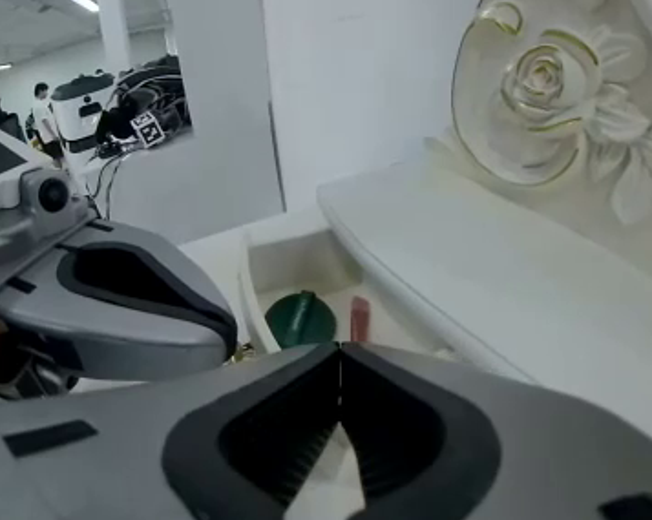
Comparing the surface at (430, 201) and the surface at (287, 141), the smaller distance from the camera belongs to the surface at (430, 201).
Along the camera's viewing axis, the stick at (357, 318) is 22.9cm out.
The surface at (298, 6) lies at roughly 41.2cm from the camera.
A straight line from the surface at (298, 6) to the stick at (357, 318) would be 58.8cm long.
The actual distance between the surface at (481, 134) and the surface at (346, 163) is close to 32.4cm.
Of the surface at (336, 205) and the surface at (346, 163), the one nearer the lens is the surface at (336, 205).
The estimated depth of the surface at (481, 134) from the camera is 18.4cm.
